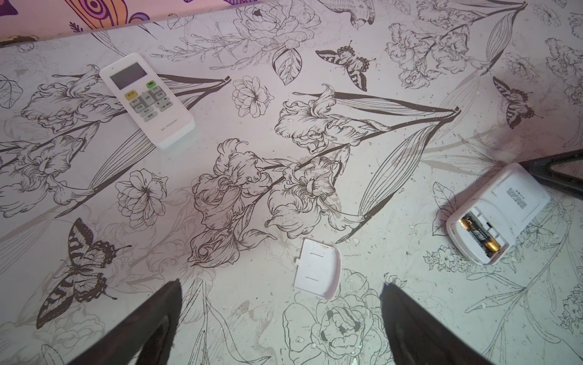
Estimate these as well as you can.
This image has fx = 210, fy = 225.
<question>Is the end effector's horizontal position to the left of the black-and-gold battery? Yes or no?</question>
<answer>yes</answer>
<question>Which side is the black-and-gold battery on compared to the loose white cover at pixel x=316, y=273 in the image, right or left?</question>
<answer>right</answer>
